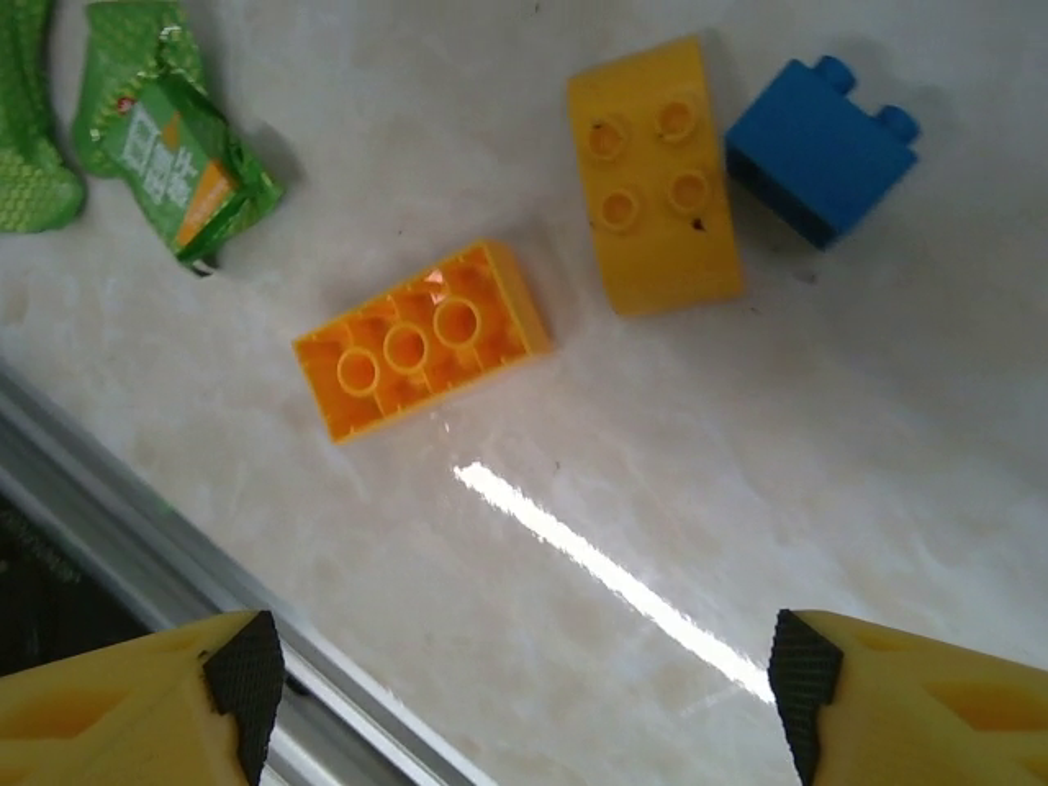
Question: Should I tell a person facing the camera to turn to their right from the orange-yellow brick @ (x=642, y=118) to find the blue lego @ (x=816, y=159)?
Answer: no

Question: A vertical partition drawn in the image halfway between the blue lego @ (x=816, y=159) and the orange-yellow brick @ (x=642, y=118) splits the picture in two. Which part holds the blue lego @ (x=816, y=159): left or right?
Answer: right

